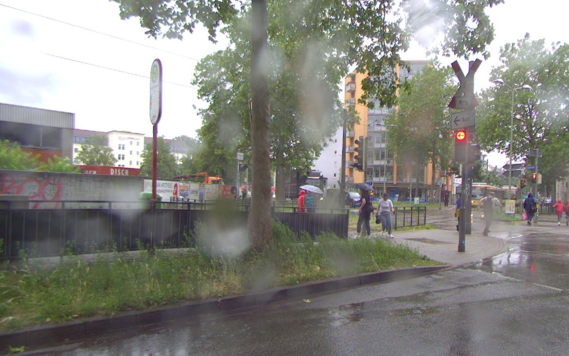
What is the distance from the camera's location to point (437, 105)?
10.6 metres

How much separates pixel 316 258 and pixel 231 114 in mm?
21527

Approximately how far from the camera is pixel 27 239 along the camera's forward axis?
5652 mm

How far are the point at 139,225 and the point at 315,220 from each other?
457cm

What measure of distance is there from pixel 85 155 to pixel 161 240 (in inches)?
2075

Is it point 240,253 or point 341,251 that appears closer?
point 240,253

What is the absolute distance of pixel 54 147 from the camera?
21.2m

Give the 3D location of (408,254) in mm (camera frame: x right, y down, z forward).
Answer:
(2742, 1626, 8508)

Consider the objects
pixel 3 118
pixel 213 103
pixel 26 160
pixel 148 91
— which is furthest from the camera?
pixel 213 103

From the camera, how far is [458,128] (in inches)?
410

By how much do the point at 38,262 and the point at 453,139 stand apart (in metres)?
9.55

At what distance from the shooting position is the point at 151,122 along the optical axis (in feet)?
24.8

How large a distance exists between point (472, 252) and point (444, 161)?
2.46 meters

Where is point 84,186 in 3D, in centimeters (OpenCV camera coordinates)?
(-849, 35, 1744)

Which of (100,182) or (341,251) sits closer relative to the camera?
(341,251)

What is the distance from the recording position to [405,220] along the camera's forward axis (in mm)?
18748

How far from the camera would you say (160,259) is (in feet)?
22.6

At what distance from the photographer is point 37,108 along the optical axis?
20770mm

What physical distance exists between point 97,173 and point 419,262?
49.2ft

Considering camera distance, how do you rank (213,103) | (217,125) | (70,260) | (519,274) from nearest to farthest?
(70,260), (213,103), (217,125), (519,274)

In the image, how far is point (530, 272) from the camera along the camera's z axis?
75.8 feet

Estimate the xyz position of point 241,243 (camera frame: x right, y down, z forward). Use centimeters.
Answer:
(-72, 108, 673)

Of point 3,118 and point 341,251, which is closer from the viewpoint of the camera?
point 341,251
